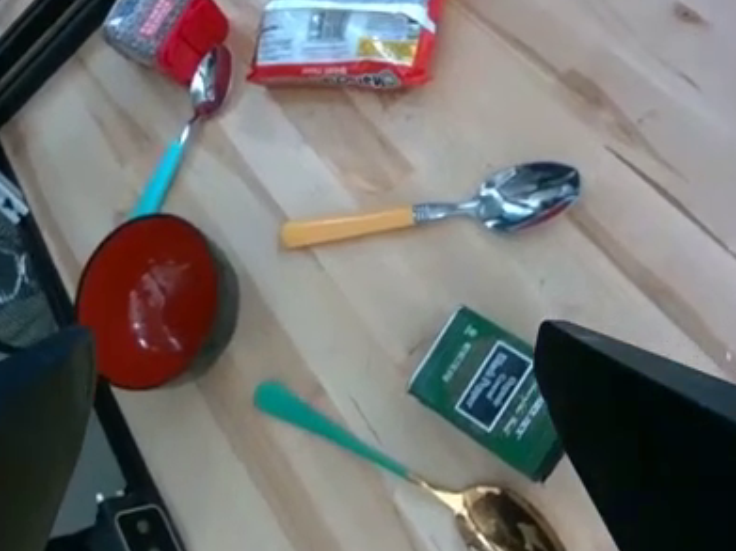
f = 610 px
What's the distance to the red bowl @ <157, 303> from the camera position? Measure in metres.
0.404 meters

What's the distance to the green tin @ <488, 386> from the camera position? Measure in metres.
0.334 meters

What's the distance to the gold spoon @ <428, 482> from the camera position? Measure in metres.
0.362 meters

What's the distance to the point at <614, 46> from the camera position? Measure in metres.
0.387 meters

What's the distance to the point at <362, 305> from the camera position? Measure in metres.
0.398 meters

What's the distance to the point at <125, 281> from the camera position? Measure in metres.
0.399 meters

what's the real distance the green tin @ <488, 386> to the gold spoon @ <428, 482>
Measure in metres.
0.072 meters

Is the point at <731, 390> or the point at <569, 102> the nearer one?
the point at <731, 390>

